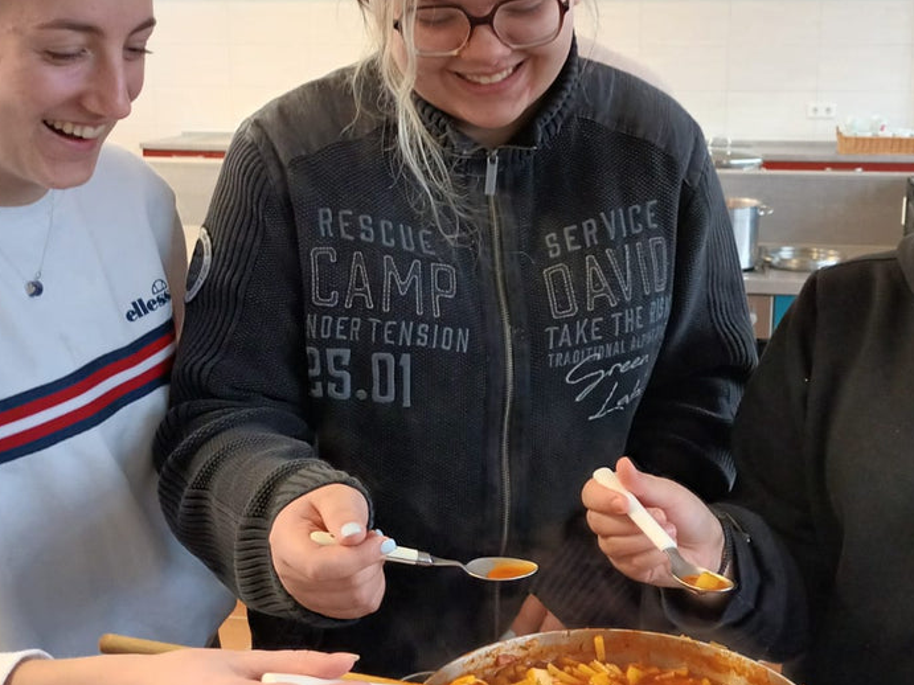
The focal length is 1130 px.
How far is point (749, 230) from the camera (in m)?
3.71
